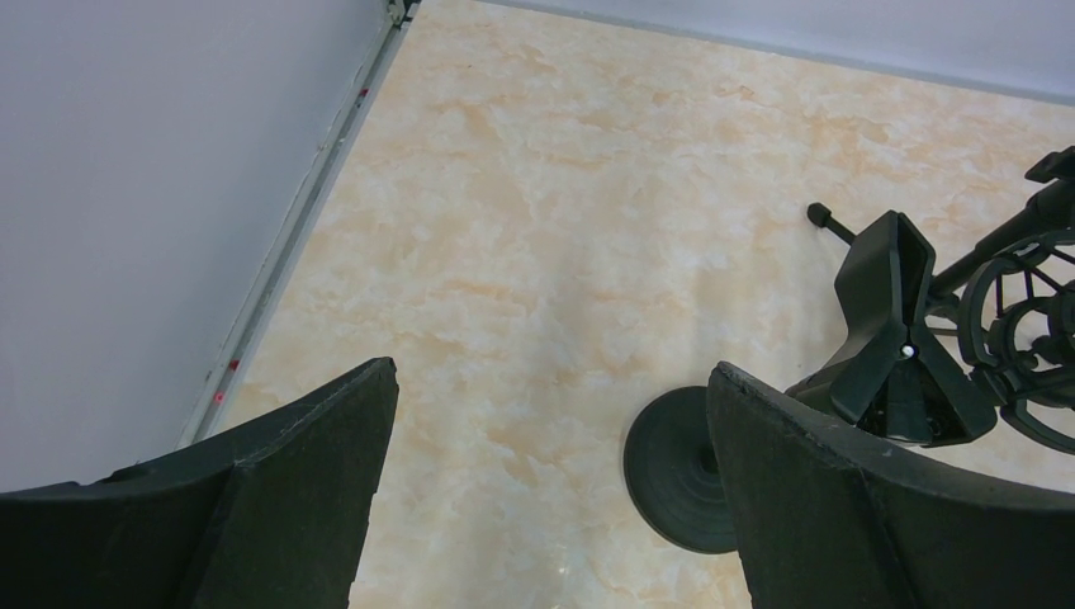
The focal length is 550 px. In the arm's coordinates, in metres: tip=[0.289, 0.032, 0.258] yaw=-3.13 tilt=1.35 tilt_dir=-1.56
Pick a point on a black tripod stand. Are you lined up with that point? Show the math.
Black tripod stand: pixel (894, 386)
Spot straight below the gripper: (536, 502)
Error right in the picture: about 0.110 m
Error up in the picture: about 0.006 m
Picture right, in the arm's axes = (cos(yaw), sin(yaw)) = (cos(-3.13), sin(-3.13)) = (-1.000, -0.012)
Picture up, in the arm's axes = (-sin(yaw), cos(yaw)) = (0.012, -1.000)
Move = error right * picture right + error up * picture up = 0.110 * (-1.000, -0.012) + 0.006 * (0.012, -1.000) = (-0.110, -0.007) m
New position = tip + move = (0.289, 0.032) + (-0.110, -0.007) = (0.179, 0.025) m
Distance to move = sqrt((-0.110)^2 + (-0.007)^2) = 0.110 m
Lined up (within 0.02 m)? 0.110 >= 0.02, so no
